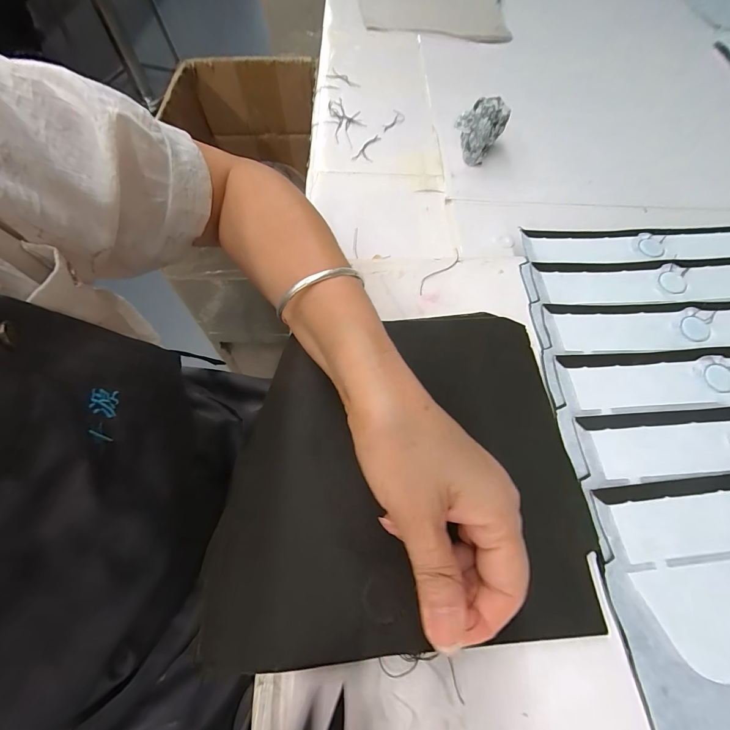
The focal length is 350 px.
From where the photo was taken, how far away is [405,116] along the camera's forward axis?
1.423 ft

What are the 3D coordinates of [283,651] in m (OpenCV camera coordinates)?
(-0.042, 0.147, 0.182)

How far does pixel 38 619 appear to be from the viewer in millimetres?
180

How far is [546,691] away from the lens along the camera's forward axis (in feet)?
0.588

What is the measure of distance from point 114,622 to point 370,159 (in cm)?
45.8

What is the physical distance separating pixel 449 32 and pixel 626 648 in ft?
2.396

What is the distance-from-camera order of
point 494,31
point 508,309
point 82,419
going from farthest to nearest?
point 494,31
point 508,309
point 82,419

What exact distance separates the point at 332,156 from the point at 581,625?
46.4 centimetres

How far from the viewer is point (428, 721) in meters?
0.173

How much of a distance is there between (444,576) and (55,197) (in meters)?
0.279

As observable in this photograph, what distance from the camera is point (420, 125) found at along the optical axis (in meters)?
0.435

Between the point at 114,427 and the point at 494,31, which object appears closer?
the point at 114,427

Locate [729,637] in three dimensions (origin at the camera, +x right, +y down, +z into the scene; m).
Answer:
(0.194, 0.146, 0.188)

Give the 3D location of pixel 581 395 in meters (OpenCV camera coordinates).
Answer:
(0.153, 0.022, 0.249)

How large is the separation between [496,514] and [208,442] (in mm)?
293

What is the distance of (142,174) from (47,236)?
6.8 cm

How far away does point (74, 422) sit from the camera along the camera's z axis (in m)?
0.195

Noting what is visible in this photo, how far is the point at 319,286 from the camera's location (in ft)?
0.689

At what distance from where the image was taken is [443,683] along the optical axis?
18.0cm

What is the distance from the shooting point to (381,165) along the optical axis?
15.58 inches

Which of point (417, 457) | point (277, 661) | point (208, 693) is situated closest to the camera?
point (417, 457)

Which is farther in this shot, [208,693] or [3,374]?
[208,693]

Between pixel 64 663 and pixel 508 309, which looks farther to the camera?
pixel 508 309
